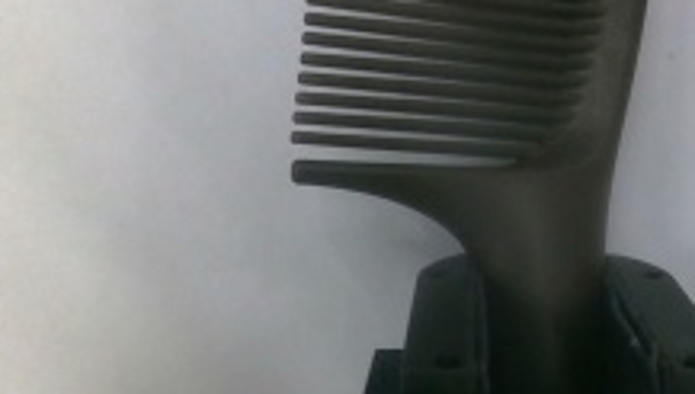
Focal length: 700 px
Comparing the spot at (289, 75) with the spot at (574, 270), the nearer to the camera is the spot at (574, 270).
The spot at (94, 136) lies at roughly 13.4 cm from the camera.
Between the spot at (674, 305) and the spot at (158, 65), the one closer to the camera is the spot at (674, 305).
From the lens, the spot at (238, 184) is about 12.7 cm away.
